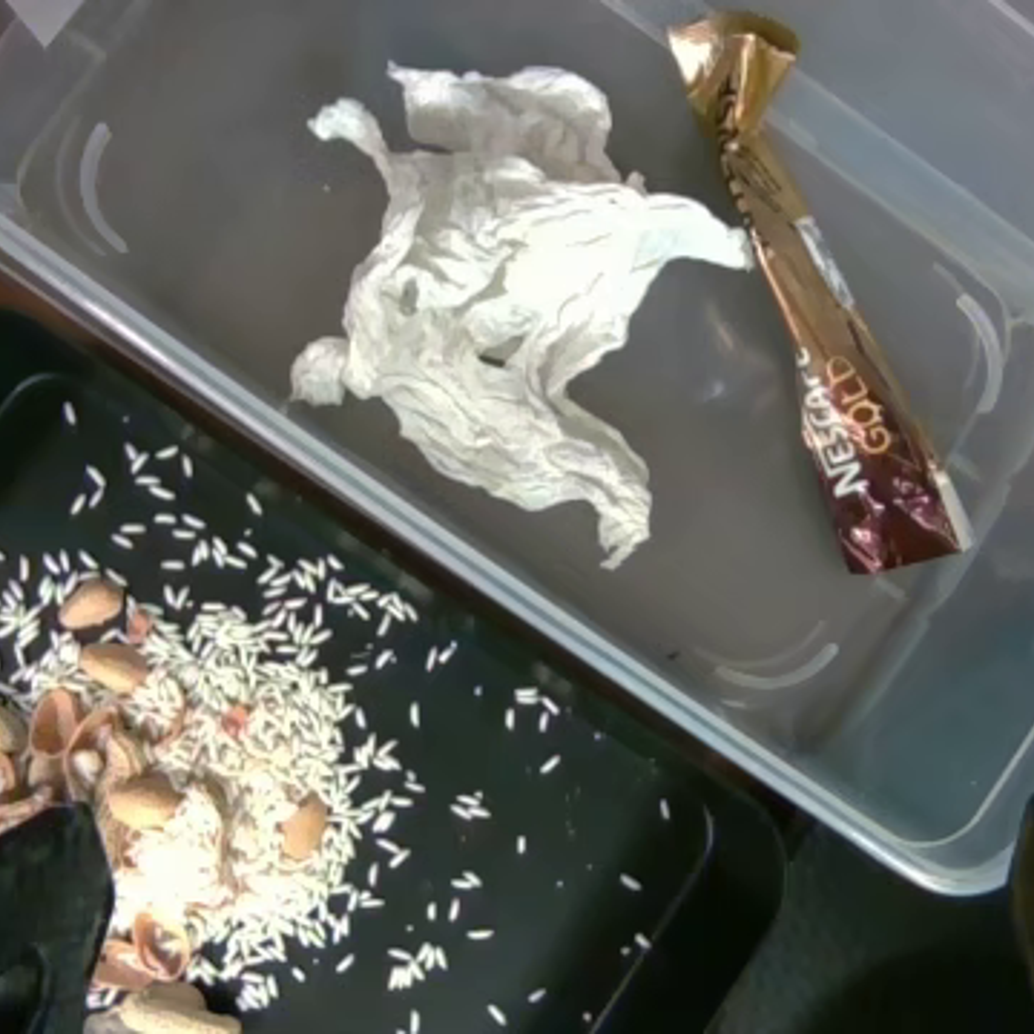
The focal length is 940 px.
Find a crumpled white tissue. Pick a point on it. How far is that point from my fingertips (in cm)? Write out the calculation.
Where the fingertips would meet: at (559, 850), depth ≈ 9.5 cm
Crumpled white tissue: at (495, 320), depth ≈ 25.0 cm
Forward = object depth - fingertip depth = 25.0 - 9.5 = 15.5 cm
Right of the fingertips ≈ -1.9 cm
Down from the fingertips ≈ -8.7 cm
Distance = sqrt(forward^2 + right^2 + down^2) = sqrt(15.5^2 + (-1.9)^2 + (-8.7)^2) = 17.9 cm
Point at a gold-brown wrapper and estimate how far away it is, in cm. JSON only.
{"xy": [811, 288], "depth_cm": 27.3}
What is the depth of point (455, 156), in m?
0.25
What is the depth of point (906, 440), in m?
0.27
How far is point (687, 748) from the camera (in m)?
0.29
